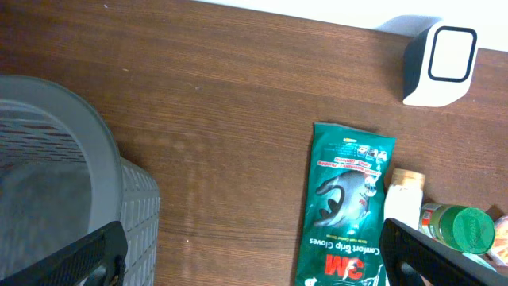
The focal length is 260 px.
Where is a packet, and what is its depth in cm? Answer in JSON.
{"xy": [339, 257], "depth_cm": 40.5}
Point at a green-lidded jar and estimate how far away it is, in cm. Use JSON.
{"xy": [457, 225], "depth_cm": 36.5}
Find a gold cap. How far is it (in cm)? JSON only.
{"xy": [406, 178], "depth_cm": 41.4}
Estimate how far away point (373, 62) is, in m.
0.490
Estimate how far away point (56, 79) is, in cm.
43.8
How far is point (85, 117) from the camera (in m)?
0.154
